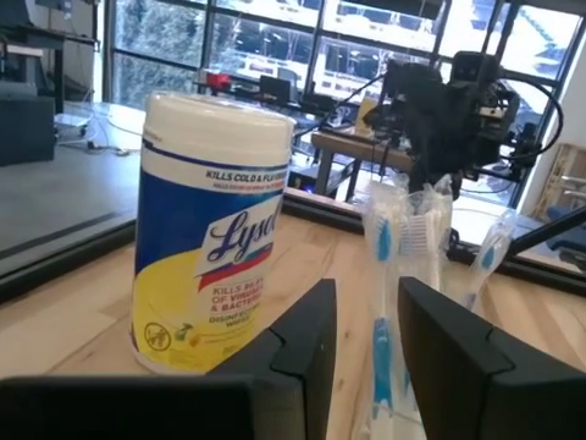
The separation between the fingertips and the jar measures 191 mm.
